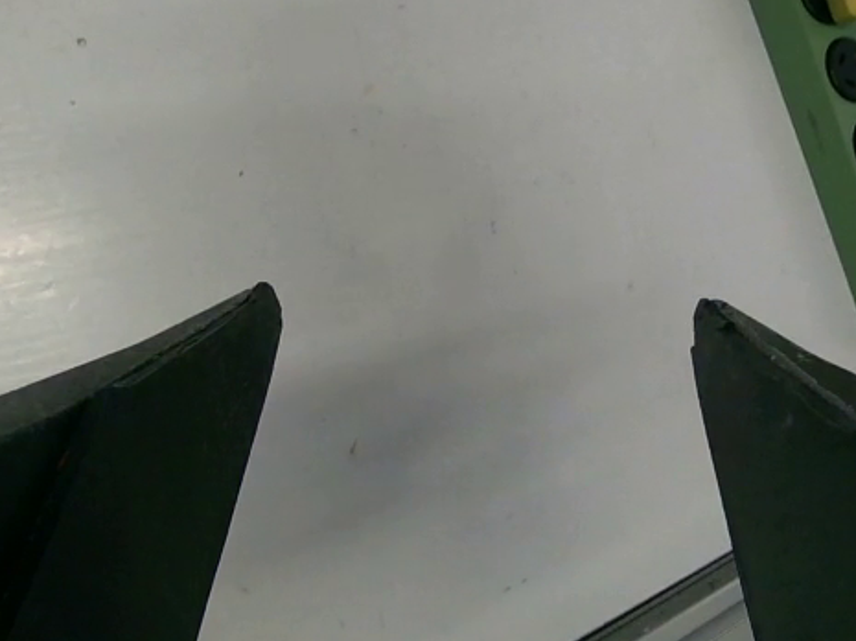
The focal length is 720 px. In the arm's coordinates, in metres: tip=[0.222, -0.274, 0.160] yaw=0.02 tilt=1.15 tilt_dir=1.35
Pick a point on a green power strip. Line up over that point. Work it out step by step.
Green power strip: pixel (823, 65)
Spot straight below the gripper: (321, 339)
Offset right in the picture ≈ 0.246 m
Offset up in the picture ≈ 0.152 m
Picture right, in the arm's axes = (cos(yaw), sin(yaw)) = (cos(0.02), sin(0.02)) = (1.000, 0.020)
Picture up, in the arm's axes = (-sin(yaw), cos(yaw)) = (-0.020, 1.000)
Move = offset right × picture right + offset up × picture up = 0.246 × (1.000, 0.020) + 0.152 × (-0.020, 1.000) = (0.243, 0.157) m
New position = tip + move = (0.222, -0.274) + (0.243, 0.157) = (0.465, -0.117) m
Distance to move = √(0.243² + 0.157²) = 0.289 m
Lined up before the move (within 0.02 m)? 0.289 ≥ 0.02, so no
